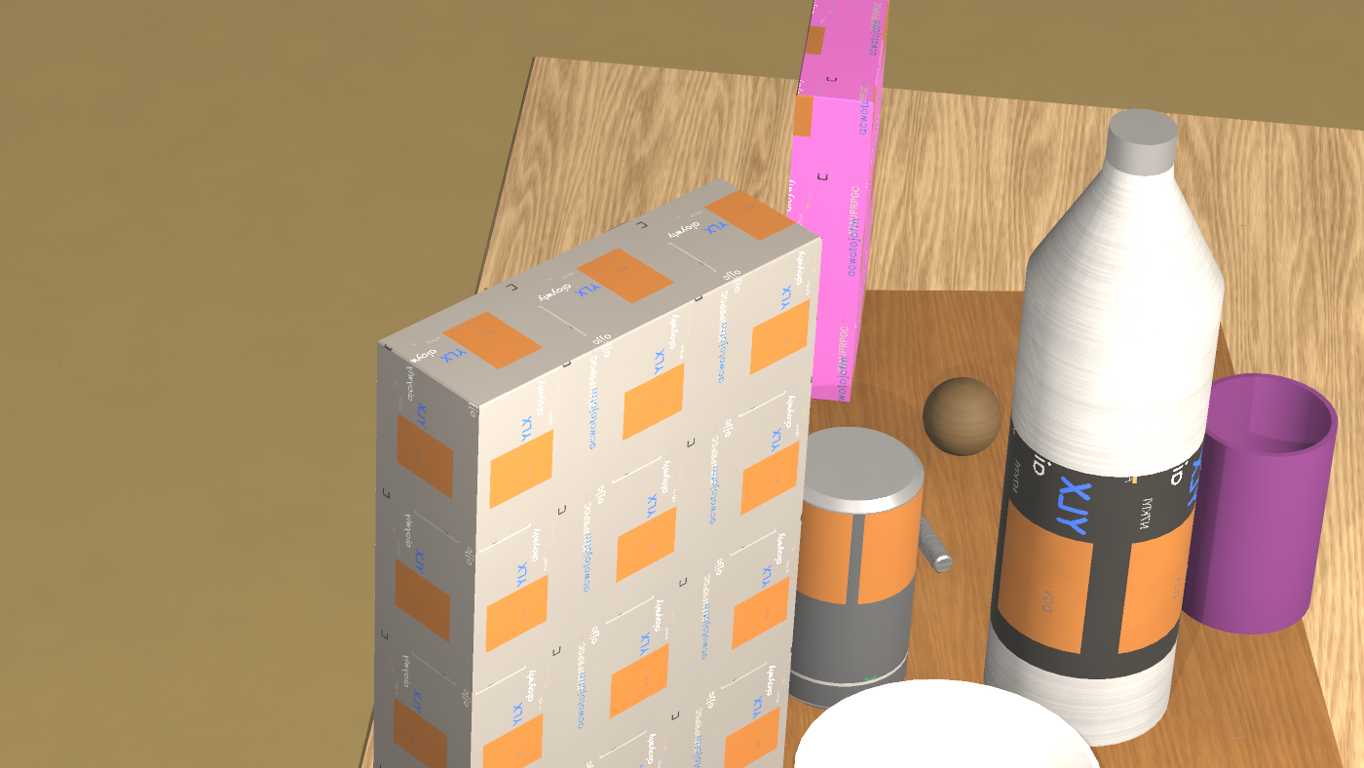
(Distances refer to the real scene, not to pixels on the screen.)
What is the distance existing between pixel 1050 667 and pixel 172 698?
136.3cm

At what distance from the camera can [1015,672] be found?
2.126 metres

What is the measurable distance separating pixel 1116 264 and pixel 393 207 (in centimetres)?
196.9

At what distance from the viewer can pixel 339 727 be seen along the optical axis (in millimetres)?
3338

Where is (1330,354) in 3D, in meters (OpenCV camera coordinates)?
(0.341, -0.016, 2.410)

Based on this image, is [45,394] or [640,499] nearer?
[640,499]

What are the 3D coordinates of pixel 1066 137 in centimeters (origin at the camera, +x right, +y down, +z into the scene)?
(21.6, -13.8, 257.7)

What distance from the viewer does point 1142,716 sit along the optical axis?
7.005 ft

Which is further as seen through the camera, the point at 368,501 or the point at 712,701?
the point at 368,501

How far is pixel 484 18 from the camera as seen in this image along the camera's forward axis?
4.183 metres

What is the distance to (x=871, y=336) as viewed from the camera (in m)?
2.404

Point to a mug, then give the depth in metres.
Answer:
(1259,504), 2.164 metres

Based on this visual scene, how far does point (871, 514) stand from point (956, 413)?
227mm

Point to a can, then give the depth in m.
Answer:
(854, 564), 2.092 m

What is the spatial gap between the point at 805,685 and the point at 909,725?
0.053 m

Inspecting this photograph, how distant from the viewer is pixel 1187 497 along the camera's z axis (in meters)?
2.074

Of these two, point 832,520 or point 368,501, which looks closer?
point 832,520

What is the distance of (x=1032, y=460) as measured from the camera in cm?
206.2

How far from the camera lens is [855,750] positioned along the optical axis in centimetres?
210.6
